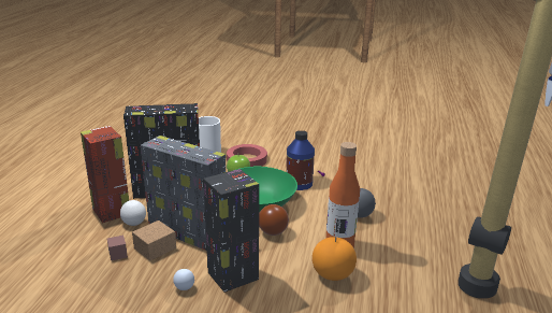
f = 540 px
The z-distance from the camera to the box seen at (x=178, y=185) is 1.09 m.
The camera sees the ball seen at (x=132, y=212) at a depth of 1.16 m.
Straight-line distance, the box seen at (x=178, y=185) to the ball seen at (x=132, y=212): 0.15 m.
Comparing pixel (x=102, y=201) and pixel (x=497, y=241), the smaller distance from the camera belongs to pixel (x=497, y=241).
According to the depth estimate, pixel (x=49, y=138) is 1.62 m from the camera.
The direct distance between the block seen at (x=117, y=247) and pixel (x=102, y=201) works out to 0.15 m.
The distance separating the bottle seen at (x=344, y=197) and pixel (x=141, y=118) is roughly 0.49 m.
